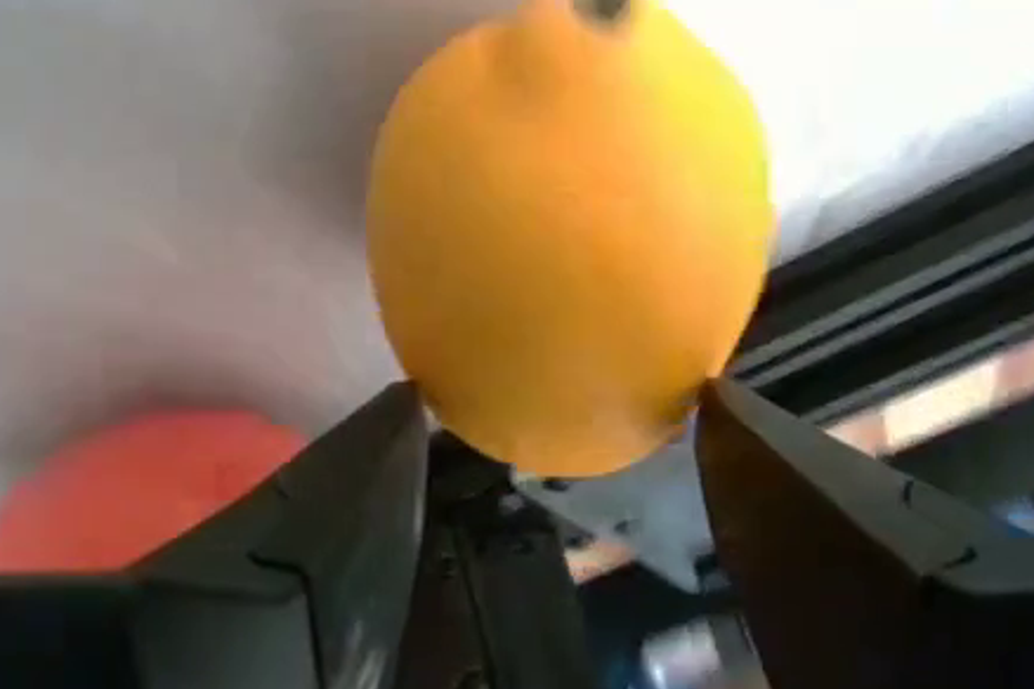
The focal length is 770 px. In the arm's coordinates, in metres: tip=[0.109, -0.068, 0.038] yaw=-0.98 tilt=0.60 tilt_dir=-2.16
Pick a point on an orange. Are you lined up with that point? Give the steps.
Orange: at (570, 211)
Going straight down, the gripper lands at: (557, 418)
Error right in the picture ≈ 0.001 m
Error up in the picture ≈ 0.033 m
Picture right, in the arm's axes = (cos(yaw), sin(yaw)) = (cos(-0.98), sin(-0.98)) = (0.557, -0.830)
Picture up, in the arm's axes = (-sin(yaw), cos(yaw)) = (0.830, 0.557)
Move = error right × picture right + error up × picture up = 0.001 × (0.557, -0.830) + 0.033 × (0.830, 0.557) = (0.028, 0.018) m
Target = tip + move = (0.109, -0.068) + (0.028, 0.018) = (0.137, -0.050) m
Length of the move = √(0.028² + 0.018²) = 0.033 m
Lined up (within 0.02 m)? 0.033 ≥ 0.02, so no
